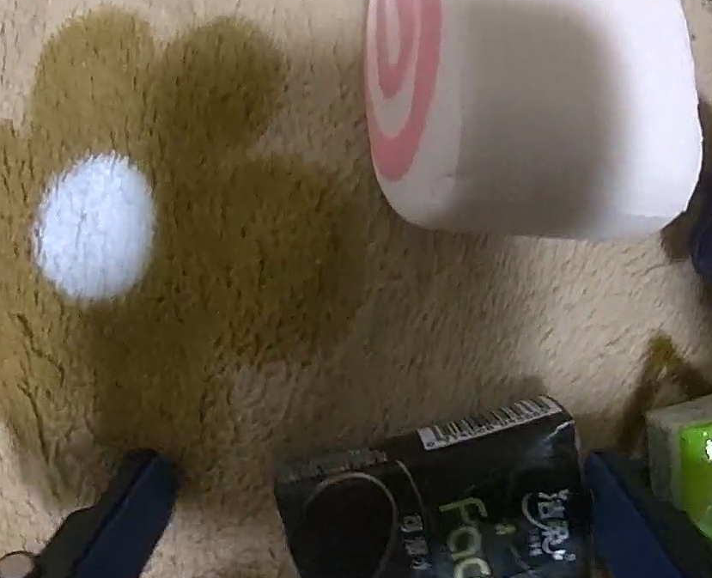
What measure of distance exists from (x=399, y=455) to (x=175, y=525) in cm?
5.9

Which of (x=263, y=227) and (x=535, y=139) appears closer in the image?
(x=535, y=139)

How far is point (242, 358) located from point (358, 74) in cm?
7.1

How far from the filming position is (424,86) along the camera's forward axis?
76 millimetres

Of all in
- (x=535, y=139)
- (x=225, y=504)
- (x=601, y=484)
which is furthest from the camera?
(x=225, y=504)

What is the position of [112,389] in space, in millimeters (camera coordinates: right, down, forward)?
(-58, 23, 115)

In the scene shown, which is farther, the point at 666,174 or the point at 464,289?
the point at 464,289

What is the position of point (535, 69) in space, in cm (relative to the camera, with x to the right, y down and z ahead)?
(2.5, -3.2, 6.8)

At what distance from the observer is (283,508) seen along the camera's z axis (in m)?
0.100

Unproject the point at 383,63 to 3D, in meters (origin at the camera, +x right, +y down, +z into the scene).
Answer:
(0.005, -0.043, 0.095)

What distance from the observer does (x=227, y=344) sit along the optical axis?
0.381ft

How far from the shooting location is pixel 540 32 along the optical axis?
0.225 feet

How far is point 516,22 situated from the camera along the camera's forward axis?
6.8cm

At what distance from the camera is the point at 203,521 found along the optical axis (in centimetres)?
11.5

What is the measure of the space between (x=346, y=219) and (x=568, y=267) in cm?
5.4

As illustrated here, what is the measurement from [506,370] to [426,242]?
1.38 inches

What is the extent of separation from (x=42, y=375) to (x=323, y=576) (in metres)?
0.082

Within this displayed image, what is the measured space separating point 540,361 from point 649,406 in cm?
3.5

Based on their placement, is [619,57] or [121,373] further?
[121,373]

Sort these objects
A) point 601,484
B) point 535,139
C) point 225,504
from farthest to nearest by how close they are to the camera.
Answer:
point 225,504, point 601,484, point 535,139

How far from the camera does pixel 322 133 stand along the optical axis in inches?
4.67

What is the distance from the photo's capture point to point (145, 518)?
0.097 metres

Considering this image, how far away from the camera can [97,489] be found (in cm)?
11.5
